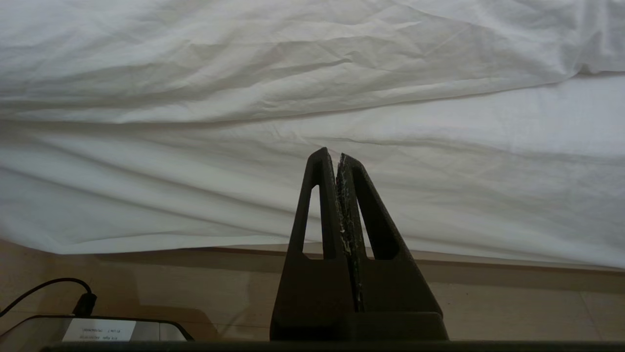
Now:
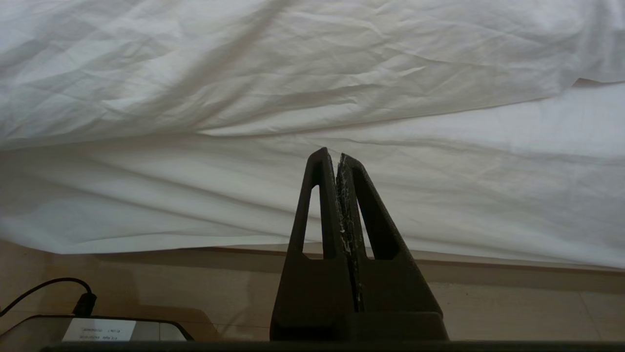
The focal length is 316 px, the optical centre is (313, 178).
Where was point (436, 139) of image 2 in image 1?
[435, 139]
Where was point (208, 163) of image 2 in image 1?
[207, 162]
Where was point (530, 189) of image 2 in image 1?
[530, 189]
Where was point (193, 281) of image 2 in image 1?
[193, 281]
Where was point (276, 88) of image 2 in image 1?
[275, 88]
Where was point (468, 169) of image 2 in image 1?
[468, 169]
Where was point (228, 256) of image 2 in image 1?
[228, 256]
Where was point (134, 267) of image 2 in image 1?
[133, 267]
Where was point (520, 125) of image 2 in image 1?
[520, 125]
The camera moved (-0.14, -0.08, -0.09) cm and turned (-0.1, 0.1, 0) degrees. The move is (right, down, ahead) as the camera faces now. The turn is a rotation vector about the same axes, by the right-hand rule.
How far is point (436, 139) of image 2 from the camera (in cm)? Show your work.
In image 1: (435, 139)
Lens distortion: small
Corrected for the turn = (435, 139) rotated by (0.1, -0.1, 0) degrees = (434, 138)
Disparity in x = 434 - 436 = -2 px, too small to triangulate
Estimated depth ~ 34.2 cm
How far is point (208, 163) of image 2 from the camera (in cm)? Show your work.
In image 1: (207, 162)
Lens distortion: small
Corrected for the turn = (207, 162) rotated by (0.1, -0.1, 0) degrees = (206, 161)
Disparity in x = 206 - 208 = -2 px, too small to triangulate
Estimated depth ~ 37.6 cm
